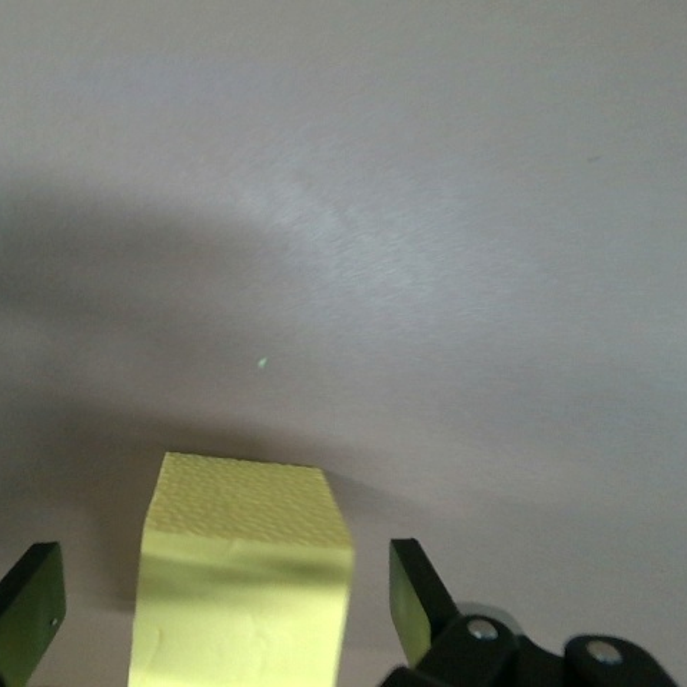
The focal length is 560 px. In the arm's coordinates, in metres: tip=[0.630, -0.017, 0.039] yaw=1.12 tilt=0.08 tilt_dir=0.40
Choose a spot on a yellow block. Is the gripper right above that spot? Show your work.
Yellow block: at (244, 573)
Going straight down, the gripper lands at: (227, 547)
Error right in the image ≈ 0.005 m
Error up in the image ≈ 0.002 m
Image right, in the arm's axes = (cos(yaw), sin(yaw)) = (cos(1.12), sin(1.12)) = (0.436, 0.900)
Image up, in the arm's axes = (-sin(yaw), cos(yaw)) = (-0.900, 0.436)
Move = error right * image right + error up * image up = 0.005 * (0.436, 0.900) + 0.002 * (-0.900, 0.436) = (0.000, 0.005) m
New position = tip + move = (0.630, -0.017) + (0.000, 0.005) = (0.630, -0.012) m
Length of the move = sqrt(0.000^2 + 0.005^2) = 0.005 m
Lined up (within 0.02 m)? 0.005 < 0.02, so yes
